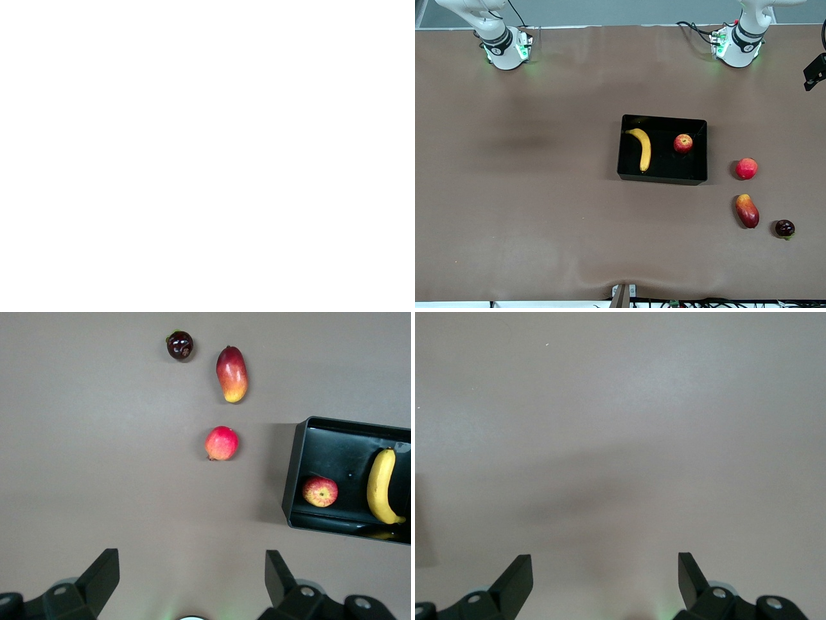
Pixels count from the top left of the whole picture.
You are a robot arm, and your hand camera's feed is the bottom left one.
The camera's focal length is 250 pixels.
To line up with the round fruit at (222,444), the gripper must shift right.
Counting only the direction the gripper points, the round fruit at (222,444) is ahead of the jaw tips by 40.0 cm.
Judging by the wrist camera, the tool tip reaches alignment with the round fruit at (222,444) by moving up.
